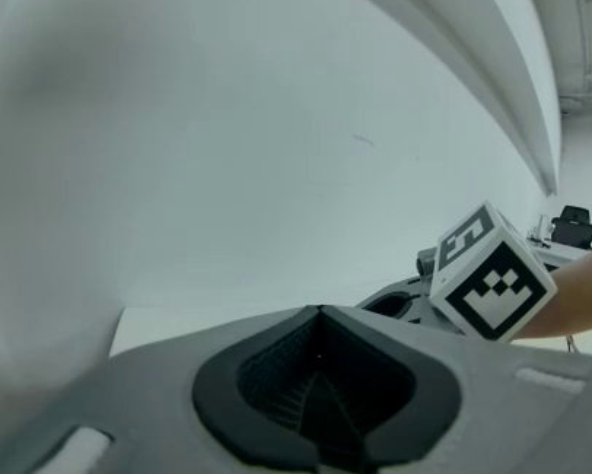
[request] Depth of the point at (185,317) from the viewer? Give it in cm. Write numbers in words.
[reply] Thirty centimetres.
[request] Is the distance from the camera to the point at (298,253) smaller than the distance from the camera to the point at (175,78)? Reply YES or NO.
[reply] NO.
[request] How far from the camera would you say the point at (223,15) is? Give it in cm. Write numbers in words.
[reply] Twenty centimetres.
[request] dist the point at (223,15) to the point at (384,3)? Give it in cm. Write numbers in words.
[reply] Thirty-four centimetres.
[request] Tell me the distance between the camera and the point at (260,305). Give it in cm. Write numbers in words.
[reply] Thirty-four centimetres.
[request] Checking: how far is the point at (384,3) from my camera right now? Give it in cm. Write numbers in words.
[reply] Twenty-seven centimetres.
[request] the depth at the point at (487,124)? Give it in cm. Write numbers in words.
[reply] Fifty-six centimetres.
